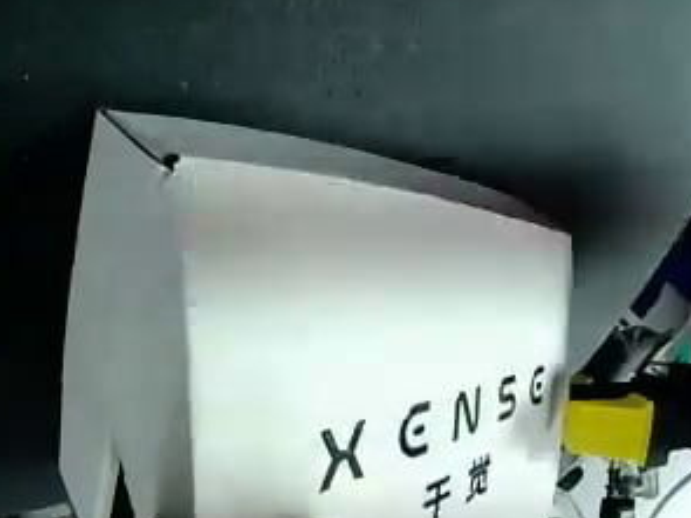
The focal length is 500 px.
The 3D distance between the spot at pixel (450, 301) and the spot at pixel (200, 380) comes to 7.8 cm.
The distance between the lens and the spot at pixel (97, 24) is 9.3 cm.
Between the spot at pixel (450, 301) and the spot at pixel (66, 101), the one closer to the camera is the spot at pixel (66, 101).
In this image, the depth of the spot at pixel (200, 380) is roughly 8.0 cm.
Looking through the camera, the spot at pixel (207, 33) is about 11.1 cm away.
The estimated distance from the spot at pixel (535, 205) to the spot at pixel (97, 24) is 23.5 cm.
